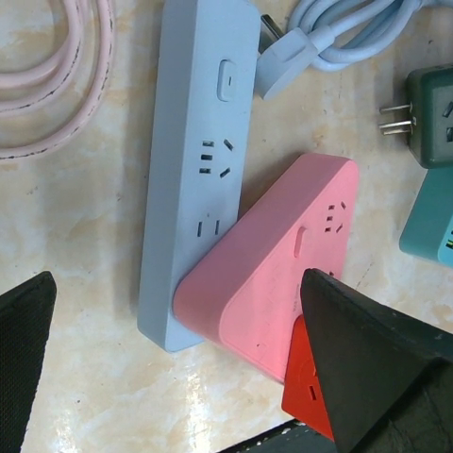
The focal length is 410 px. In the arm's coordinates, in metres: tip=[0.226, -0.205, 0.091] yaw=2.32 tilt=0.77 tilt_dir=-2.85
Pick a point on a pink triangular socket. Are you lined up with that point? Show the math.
Pink triangular socket: at (274, 255)
Where the gripper would land, going straight down: (120, 236)
Gap right in the picture ≈ 0.060 m
Gap up in the picture ≈ -0.003 m
Picture right, in the arm's axes = (cos(yaw), sin(yaw)) = (cos(2.32), sin(2.32)) = (-0.681, 0.732)
Picture up, in the arm's axes = (-sin(yaw), cos(yaw)) = (-0.732, -0.681)
Move = gap right × picture right + gap up × picture up = 0.060 × (-0.681, 0.732) + (-0.003) × (-0.732, -0.681) = (-0.039, 0.046) m
Goal = tip + move = (0.226, -0.205) + (-0.039, 0.046) = (0.187, -0.159) m
Length of the move = √((-0.039)² + 0.046²) = 0.060 m
Lined up (within 0.02 m)? 0.060 ≥ 0.02, so no
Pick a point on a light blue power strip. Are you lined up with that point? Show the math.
Light blue power strip: at (198, 170)
Where the gripper would land, going straight down: (120, 236)
Gap right in the picture ≈ 0.029 m
Gap up in the picture ≈ 0.037 m
Picture right, in the arm's axes = (cos(yaw), sin(yaw)) = (cos(2.32), sin(2.32)) = (-0.681, 0.732)
Picture up, in the arm's axes = (-sin(yaw), cos(yaw)) = (-0.732, -0.681)
Move = gap right × picture right + gap up × picture up = 0.029 × (-0.681, 0.732) + 0.037 × (-0.732, -0.681) = (-0.047, -0.004) m
Goal = tip + move = (0.226, -0.205) + (-0.047, -0.004) = (0.179, -0.209) m
Length of the move = √((-0.047)² + (-0.004)²) = 0.047 m
Lined up (within 0.02 m)? 0.047 ≥ 0.02, so no
